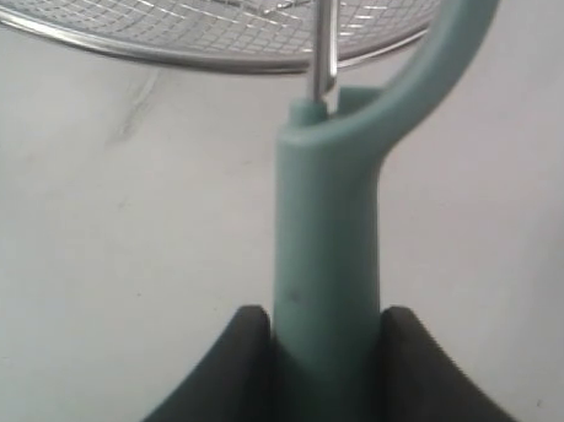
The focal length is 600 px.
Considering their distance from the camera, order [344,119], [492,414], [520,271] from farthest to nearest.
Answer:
[520,271] → [344,119] → [492,414]

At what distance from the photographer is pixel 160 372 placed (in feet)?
0.830

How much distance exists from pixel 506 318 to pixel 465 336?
0.019 metres

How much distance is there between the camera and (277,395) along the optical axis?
0.370 feet

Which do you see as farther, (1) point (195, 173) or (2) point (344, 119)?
(1) point (195, 173)

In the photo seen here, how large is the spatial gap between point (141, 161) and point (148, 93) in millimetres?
29

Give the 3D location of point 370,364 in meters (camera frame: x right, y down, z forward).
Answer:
(0.016, 0.028, 0.110)

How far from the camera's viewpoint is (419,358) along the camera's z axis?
93mm

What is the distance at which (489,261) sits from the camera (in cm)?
24.5

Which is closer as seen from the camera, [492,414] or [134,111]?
[492,414]

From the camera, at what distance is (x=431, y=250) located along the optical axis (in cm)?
24.7

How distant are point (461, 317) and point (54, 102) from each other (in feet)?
0.626

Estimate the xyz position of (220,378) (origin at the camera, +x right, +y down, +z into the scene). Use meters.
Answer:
(-0.009, 0.025, 0.092)

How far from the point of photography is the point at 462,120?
0.817 feet

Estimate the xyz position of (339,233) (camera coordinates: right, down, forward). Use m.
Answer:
(0.010, 0.004, 0.106)

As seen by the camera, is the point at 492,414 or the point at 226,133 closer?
the point at 492,414

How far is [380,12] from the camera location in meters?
0.252

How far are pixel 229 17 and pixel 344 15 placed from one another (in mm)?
49

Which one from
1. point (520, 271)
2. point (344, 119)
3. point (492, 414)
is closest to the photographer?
point (492, 414)

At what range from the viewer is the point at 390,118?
10.5cm

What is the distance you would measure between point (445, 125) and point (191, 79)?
0.357ft

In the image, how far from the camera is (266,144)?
25.4 cm

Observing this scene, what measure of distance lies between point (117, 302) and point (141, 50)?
0.362ft
